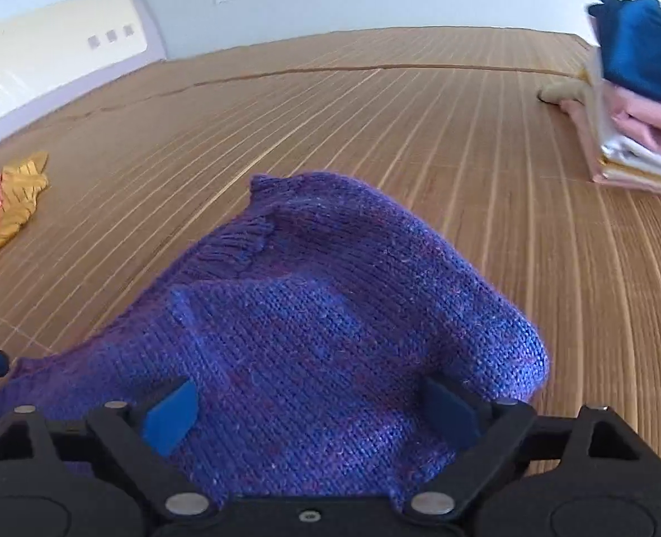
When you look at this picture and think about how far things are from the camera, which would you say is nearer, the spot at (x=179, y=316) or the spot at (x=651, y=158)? the spot at (x=179, y=316)
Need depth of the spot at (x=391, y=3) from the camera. I'd estimate 1.403 meters.
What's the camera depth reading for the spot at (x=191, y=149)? 0.466 meters or so.
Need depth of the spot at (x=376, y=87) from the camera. Looks like 0.580 meters.
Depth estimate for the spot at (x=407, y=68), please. About 0.682 meters.
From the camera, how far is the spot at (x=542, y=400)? Approximately 0.149 meters.
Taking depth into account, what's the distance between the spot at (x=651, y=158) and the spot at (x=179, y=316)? Roughly 0.312 meters.
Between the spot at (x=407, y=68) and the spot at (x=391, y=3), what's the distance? It's about 1.009 meters.
